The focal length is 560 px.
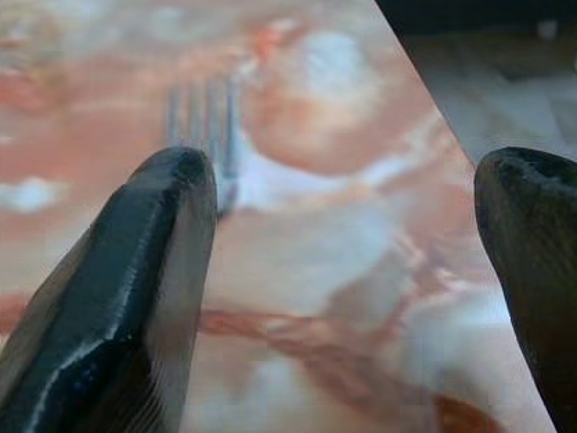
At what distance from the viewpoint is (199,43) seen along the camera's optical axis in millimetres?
243

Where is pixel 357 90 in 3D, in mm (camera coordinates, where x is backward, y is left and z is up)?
(-201, -25, 46)

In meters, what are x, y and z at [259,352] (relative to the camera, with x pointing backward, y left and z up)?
(-0.120, 0.006, -0.029)

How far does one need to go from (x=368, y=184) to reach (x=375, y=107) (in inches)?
1.70

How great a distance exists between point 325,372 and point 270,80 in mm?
129

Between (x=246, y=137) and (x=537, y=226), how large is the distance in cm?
11.8

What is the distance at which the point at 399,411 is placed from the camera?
0.107m

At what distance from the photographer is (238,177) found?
16.6 centimetres

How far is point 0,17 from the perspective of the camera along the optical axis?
0.295 meters

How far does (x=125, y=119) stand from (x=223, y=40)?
6.9 cm

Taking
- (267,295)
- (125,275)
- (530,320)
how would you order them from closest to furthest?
(125,275)
(530,320)
(267,295)

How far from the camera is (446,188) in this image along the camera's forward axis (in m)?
0.156

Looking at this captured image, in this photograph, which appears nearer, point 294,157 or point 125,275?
point 125,275

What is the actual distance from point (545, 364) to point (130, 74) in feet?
0.633

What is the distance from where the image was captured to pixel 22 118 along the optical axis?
0.206 m

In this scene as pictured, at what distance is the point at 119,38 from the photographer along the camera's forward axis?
10.07 inches

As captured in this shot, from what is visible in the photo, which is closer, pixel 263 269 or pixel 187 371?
pixel 187 371

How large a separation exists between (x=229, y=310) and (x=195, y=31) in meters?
0.167

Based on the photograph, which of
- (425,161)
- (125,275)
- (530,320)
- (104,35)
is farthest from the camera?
(104,35)

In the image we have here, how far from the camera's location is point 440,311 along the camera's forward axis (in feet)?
0.405

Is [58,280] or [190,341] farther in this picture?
[190,341]

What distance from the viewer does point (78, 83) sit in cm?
22.4

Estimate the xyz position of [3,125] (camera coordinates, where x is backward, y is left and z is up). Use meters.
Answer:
(-0.204, 0.107, 0.034)
